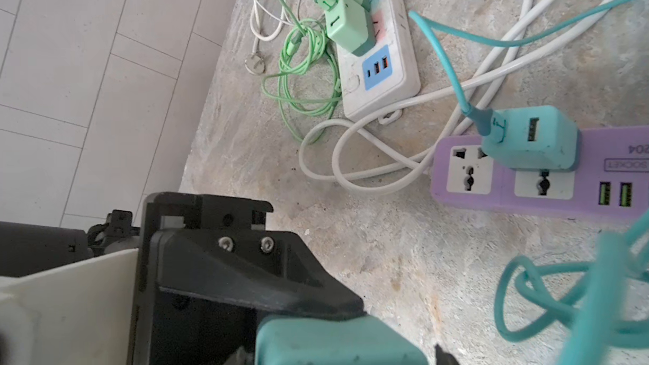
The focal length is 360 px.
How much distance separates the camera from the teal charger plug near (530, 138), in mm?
about 194 mm
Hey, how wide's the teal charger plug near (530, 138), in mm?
about 36 mm
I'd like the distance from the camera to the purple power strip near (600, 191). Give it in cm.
about 20.7 cm
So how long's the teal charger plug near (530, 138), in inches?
about 2.0 in
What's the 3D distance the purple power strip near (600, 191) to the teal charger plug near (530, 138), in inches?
about 2.2 in
